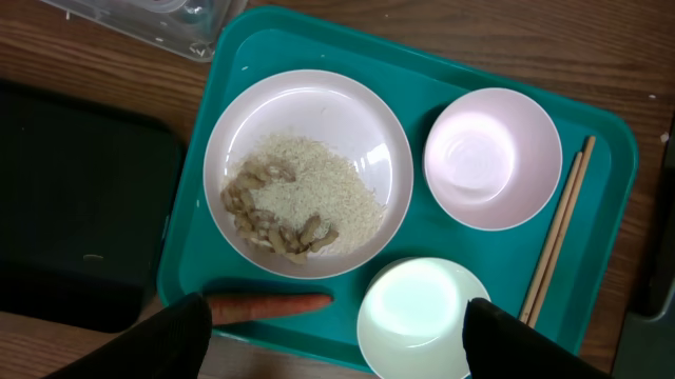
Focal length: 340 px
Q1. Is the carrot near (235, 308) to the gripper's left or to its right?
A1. The answer is left.

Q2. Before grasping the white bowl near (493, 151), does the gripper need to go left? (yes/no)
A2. no

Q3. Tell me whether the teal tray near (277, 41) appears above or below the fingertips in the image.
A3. In the image, the teal tray near (277, 41) is above the fingertips.

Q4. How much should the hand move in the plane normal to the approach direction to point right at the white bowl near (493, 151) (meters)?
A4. Shift 0.148m right and 0.038m down.

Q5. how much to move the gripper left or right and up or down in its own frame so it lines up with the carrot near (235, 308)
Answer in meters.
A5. The alignment correction needed for the carrot near (235, 308) in the end effector's frame is 0.090m left and 0.155m down.

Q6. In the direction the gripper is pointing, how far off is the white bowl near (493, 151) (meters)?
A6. 0.240m along the approach axis.

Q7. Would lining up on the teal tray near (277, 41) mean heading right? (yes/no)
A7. no

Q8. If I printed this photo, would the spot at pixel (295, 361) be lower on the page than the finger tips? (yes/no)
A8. Yes.

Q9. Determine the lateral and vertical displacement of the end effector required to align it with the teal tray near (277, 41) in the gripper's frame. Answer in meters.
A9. It's 0.056m left and 0.057m up in the gripper's frame.

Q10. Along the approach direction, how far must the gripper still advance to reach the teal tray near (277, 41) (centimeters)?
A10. 27.1cm along the approach axis.

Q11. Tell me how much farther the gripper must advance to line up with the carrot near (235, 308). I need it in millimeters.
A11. Around 154mm to go.

